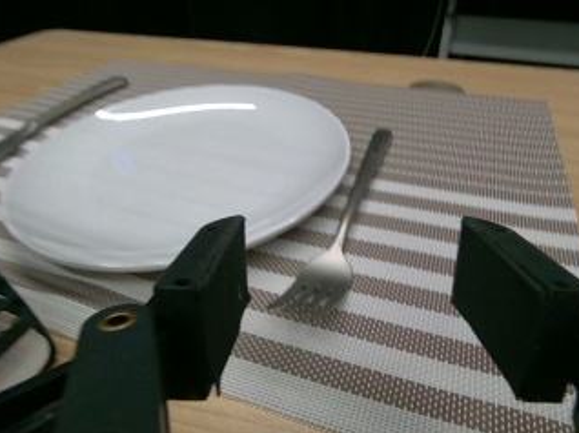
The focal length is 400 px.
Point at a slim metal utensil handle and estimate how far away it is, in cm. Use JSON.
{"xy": [374, 159], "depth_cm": 24.8}
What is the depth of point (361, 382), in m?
0.145
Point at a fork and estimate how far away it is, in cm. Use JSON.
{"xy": [317, 292], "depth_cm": 16.9}
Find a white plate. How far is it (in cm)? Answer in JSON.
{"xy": [188, 157], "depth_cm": 26.2}
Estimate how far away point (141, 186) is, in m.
0.238
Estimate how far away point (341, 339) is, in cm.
16.0
